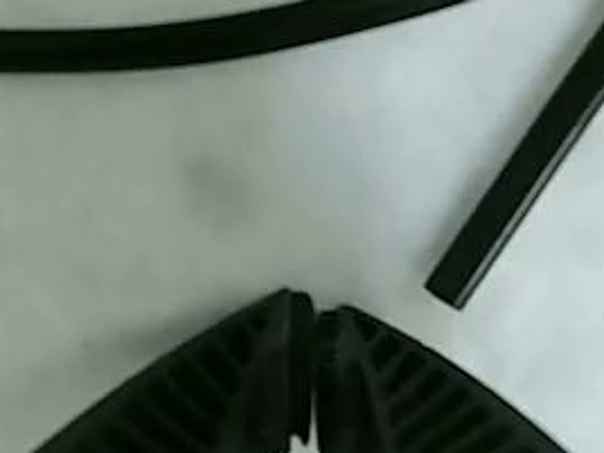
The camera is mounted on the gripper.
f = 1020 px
Which is closer to the camera if you compare the spot at pixel (287, 341) and the spot at pixel (68, 366)? -> the spot at pixel (287, 341)
What depth would a depth sensor at the camera report for the spot at pixel (104, 318), in cm? -> 13.8 cm
i need the depth for the spot at pixel (593, 100)
[cm] -> 12.5 cm
Is the camera more than 30 cm away from the spot at pixel (551, 86)? -> no
Based on this photo, what's the distance between the spot at pixel (68, 366) and the spot at pixel (593, 100), in cm? -> 7.7 cm
Camera distance of the spot at pixel (557, 181), in cm? -> 13.4 cm
Tell me how far into the scene the spot at pixel (294, 118) sits, measured from the camera. [cm] -> 12.8 cm
